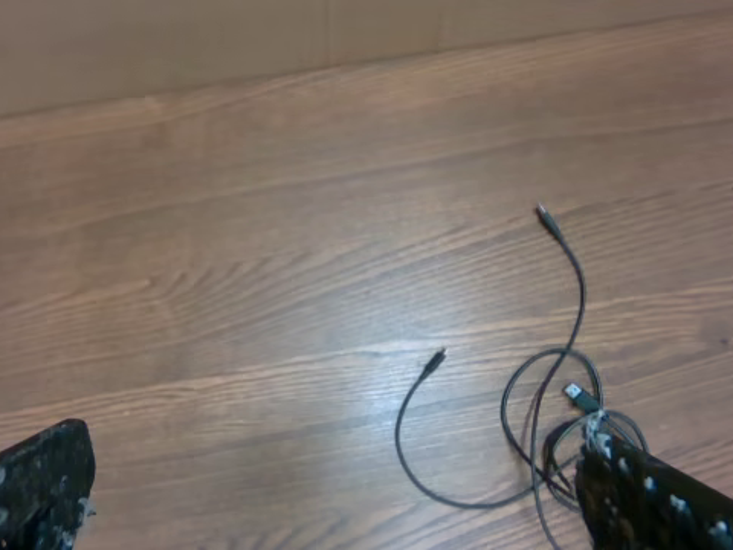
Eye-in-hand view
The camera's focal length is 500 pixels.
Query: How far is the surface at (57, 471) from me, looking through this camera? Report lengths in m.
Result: 0.08 meters, roughly.
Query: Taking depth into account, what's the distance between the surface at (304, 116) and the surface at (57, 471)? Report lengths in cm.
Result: Estimated: 60 centimeters.
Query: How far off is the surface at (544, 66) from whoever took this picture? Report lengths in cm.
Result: It's 68 centimeters away.
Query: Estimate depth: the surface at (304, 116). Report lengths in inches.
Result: The depth is 25 inches.
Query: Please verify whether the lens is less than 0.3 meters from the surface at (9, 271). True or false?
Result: False.
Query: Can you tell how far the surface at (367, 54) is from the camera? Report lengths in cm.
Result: Around 66 centimeters.
